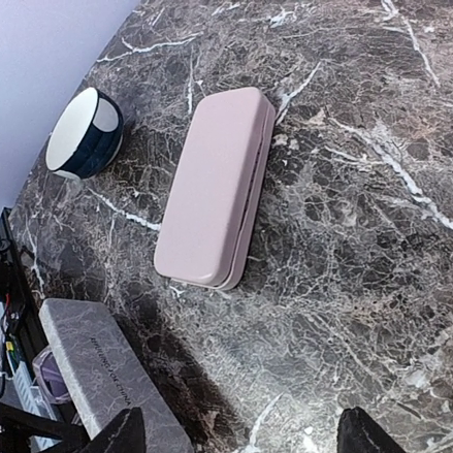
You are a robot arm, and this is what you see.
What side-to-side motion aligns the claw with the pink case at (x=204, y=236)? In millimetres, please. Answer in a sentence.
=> The side offset from the fingertips to the pink case at (x=204, y=236) works out to 26 millimetres to the left.
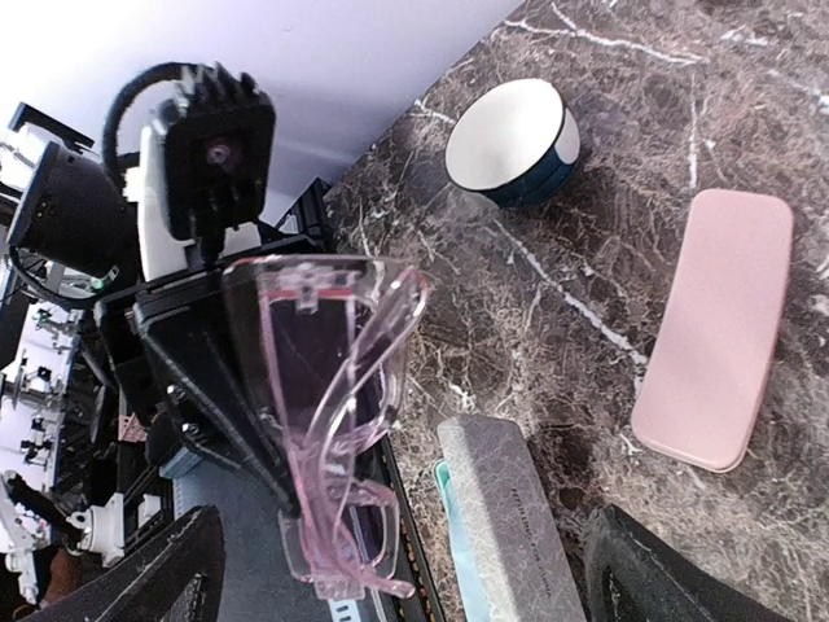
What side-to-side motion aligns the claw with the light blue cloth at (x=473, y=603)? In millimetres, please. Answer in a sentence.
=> The side offset from the fingertips to the light blue cloth at (x=473, y=603) works out to 47 millimetres to the right.
